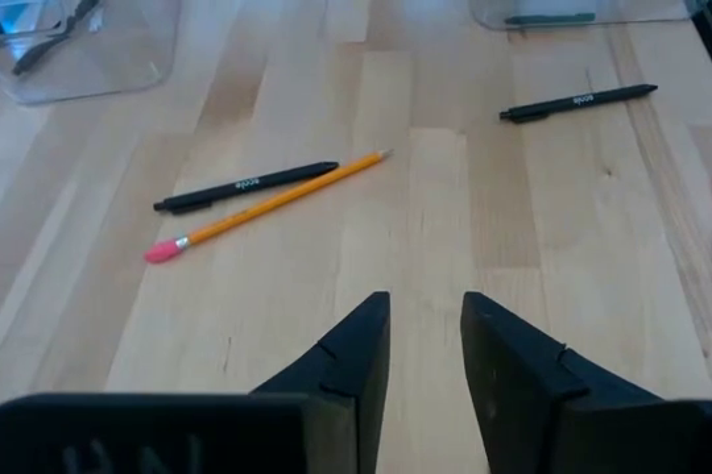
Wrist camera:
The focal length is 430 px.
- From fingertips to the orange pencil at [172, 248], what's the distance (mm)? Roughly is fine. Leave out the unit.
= 260
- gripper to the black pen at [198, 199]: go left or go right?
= left
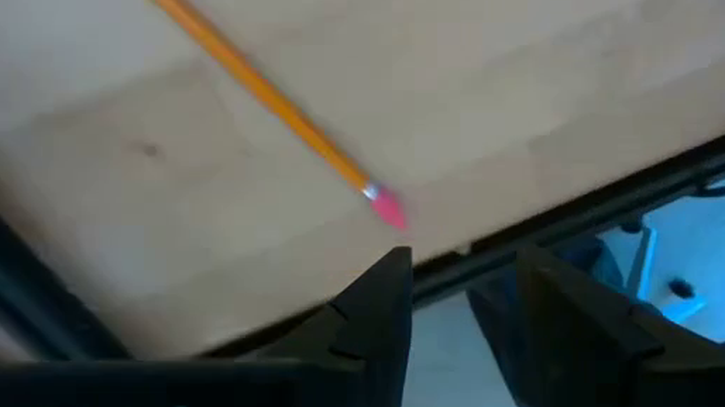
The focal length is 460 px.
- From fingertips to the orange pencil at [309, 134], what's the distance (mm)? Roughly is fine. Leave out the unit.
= 126
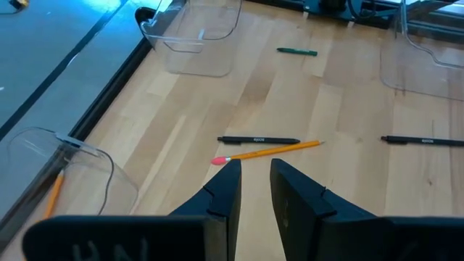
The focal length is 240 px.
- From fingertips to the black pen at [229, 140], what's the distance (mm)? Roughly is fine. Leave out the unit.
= 309
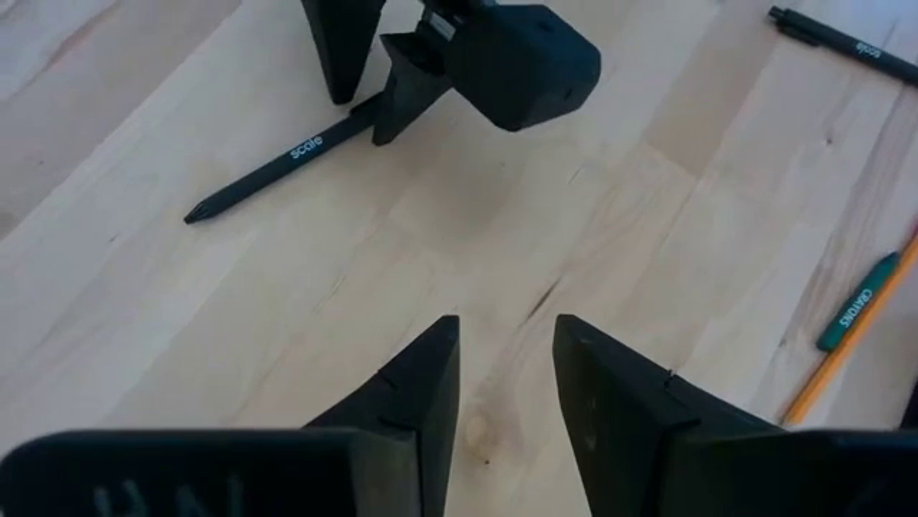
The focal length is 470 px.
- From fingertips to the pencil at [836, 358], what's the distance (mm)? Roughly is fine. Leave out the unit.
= 284
